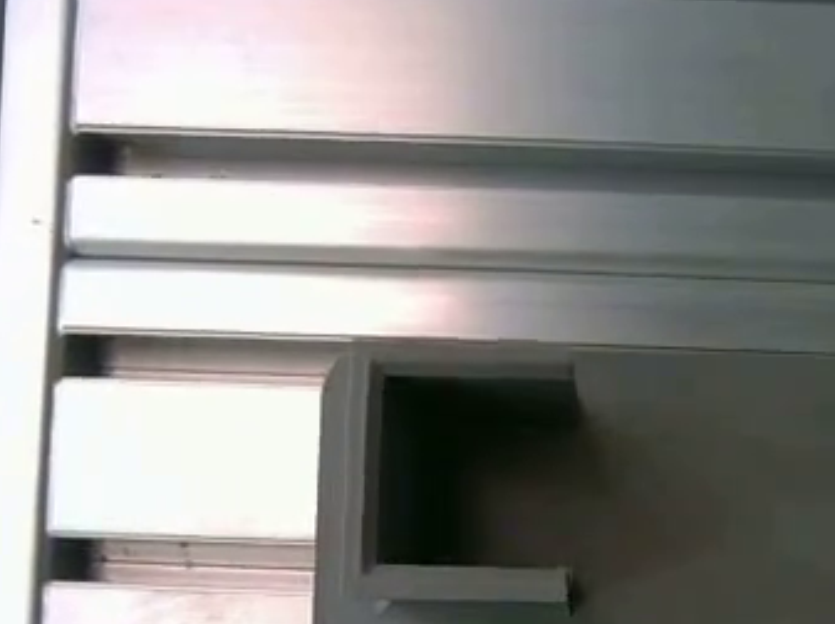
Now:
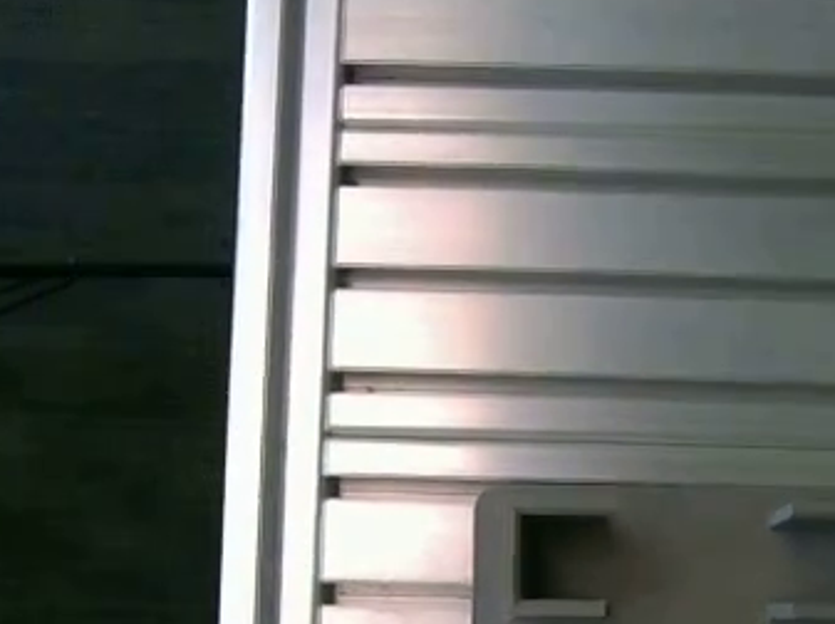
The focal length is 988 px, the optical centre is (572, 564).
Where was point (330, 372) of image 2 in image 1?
[74, 135]
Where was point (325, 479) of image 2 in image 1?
[63, 339]
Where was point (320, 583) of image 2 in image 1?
[52, 538]
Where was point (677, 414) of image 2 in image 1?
[728, 221]
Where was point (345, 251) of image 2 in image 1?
out of view
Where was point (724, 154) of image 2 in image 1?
out of view
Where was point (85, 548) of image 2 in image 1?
hidden
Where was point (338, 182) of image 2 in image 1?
out of view
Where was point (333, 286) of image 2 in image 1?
out of view
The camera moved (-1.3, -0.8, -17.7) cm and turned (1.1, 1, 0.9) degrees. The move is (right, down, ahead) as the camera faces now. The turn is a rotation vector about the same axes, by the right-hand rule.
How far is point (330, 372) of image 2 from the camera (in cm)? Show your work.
Same point in image 1: (74, 135)
Lens distortion: small
With the camera's turn undone = (74, 135) rotated by (-1.1, -1, -0.9) degrees = (50, 162)
Disparity in x = 50 − 330 = -280 px
Pixels from centre = 50 − 572 = -522 px
Depth = (focal length × move right − pixels from centre × move ahead) ÷ disparity = (988 × (-1.3) − (-522) × (-17.7)) ÷ (-280) = (-1284.4 − 9239.4) ÷ (-280) = -10523.8 ÷ (-280) = 37.6 cm
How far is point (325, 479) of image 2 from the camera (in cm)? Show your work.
Same point in image 1: (63, 339)
Lens distortion: small
With the camera's turn undone = (63, 339) rotated by (-1.1, -1, -0.9) degrees = (40, 365)
Disparity in x = 40 − 325 = -285 px
Pixels from centre = 40 − 572 = -532 px
Depth = (focal length × move right − pixels from centre × move ahead) ÷ disparity = (988 × (-1.3) − (-532) × (-17.7)) ÷ (-285) = (-1284.4 − 9416.4) ÷ (-285) = -10700.8 ÷ (-285) = 37.5 cm
